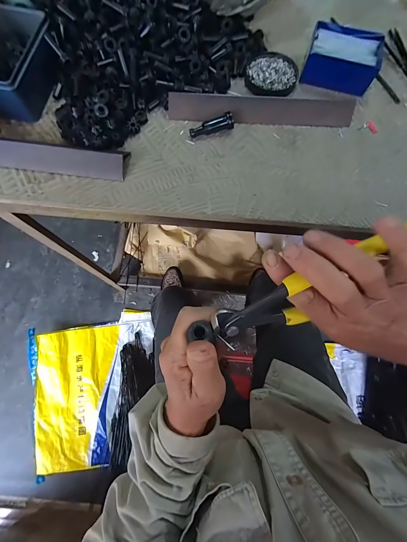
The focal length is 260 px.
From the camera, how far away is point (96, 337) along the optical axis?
1.09m

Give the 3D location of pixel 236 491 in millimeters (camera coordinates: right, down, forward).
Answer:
(27, 183, 212)

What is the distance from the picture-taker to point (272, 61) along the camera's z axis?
0.44 m

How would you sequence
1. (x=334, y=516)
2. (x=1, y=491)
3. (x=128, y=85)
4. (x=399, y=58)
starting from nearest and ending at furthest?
(x=334, y=516) < (x=128, y=85) < (x=399, y=58) < (x=1, y=491)

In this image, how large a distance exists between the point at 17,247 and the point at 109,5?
1168 mm

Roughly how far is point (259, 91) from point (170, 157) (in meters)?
0.20

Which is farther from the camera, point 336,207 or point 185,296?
point 185,296

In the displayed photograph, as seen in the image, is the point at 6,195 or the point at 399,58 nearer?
the point at 6,195

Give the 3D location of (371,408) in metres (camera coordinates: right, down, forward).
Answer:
(0.655, 0.538, 0.999)

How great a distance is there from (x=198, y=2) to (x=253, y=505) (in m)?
0.63

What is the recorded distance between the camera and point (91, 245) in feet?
4.01

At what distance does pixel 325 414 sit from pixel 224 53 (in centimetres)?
63.1

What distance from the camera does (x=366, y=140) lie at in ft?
1.33

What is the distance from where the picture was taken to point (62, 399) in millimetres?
1031

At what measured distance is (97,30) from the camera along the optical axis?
37.7cm

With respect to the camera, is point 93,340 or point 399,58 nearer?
point 399,58

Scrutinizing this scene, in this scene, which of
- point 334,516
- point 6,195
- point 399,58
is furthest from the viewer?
point 399,58

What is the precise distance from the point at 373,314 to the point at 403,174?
331 millimetres

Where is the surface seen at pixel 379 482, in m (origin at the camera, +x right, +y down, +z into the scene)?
(0.141, 0.170, 0.206)

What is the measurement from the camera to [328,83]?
42.6 cm

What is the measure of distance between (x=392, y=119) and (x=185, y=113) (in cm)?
33.9

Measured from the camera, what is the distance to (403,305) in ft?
0.60

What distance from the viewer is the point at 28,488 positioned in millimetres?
969
